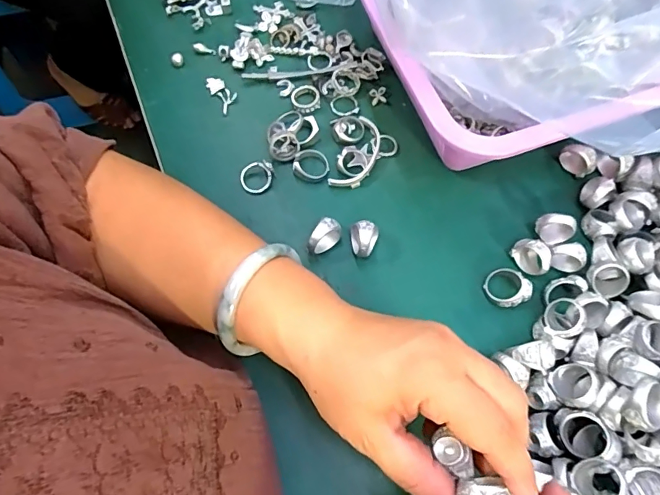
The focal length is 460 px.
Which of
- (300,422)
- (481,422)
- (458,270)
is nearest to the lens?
(481,422)

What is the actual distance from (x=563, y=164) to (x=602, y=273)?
9.3cm

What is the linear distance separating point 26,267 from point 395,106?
0.939 feet

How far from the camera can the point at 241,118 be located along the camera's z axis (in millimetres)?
370

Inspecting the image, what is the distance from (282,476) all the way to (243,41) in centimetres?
33.0

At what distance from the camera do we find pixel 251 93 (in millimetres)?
376

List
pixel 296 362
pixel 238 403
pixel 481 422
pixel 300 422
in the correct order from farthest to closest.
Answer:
1. pixel 300 422
2. pixel 238 403
3. pixel 296 362
4. pixel 481 422

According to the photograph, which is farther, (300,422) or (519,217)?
(519,217)

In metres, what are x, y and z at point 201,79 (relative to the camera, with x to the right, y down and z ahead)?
(-0.106, -0.139, 0.376)

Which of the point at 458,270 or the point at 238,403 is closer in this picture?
the point at 238,403

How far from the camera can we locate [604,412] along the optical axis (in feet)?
0.901

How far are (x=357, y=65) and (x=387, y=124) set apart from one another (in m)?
0.060

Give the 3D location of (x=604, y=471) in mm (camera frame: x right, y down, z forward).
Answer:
(156, 127, 267)

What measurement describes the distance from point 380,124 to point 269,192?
0.346ft

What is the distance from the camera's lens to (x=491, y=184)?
0.354 meters

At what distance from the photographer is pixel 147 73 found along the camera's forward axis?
376 millimetres

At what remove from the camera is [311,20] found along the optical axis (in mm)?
400

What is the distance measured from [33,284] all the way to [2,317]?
0.027 meters

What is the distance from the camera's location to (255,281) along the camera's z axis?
249 mm

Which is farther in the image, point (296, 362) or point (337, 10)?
point (337, 10)

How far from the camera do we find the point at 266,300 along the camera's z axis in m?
0.245

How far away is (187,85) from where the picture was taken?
1.227 ft

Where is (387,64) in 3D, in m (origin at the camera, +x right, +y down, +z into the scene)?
(0.048, -0.155, 0.386)
